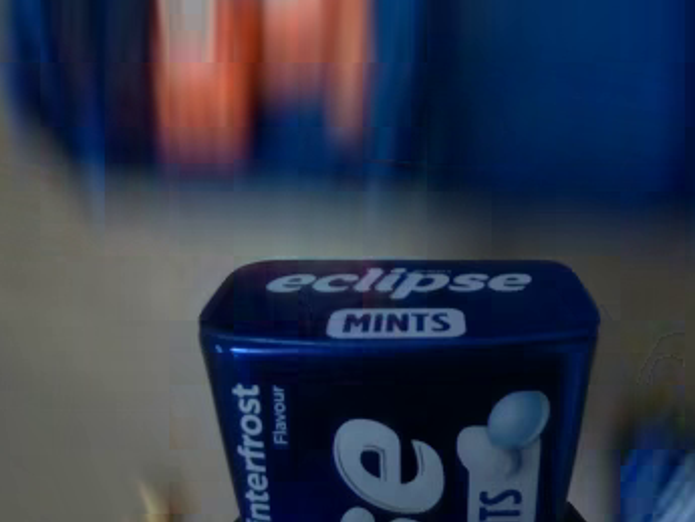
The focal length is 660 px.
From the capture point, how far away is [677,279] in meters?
0.229

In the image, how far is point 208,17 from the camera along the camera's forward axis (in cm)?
23.5

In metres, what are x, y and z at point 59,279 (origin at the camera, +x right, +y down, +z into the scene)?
(-0.112, 0.008, 0.273)

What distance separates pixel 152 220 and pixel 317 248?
6.6cm

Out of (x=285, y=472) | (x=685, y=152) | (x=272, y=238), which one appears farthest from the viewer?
(x=272, y=238)

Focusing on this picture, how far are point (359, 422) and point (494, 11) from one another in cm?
20.3

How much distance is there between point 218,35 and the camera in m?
0.236

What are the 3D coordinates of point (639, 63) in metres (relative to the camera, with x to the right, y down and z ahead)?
(0.101, -0.069, 0.223)

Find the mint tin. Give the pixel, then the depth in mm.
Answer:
(397,440), 65 mm

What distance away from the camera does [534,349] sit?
61 mm

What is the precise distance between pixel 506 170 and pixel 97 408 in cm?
18.2

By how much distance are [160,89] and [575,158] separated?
0.474ft

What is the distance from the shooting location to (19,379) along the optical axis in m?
0.275

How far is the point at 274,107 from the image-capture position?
24.0 cm

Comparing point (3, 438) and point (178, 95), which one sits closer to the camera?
point (178, 95)

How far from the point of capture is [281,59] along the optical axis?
0.239 m

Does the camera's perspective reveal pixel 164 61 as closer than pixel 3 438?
Yes

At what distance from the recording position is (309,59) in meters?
0.239
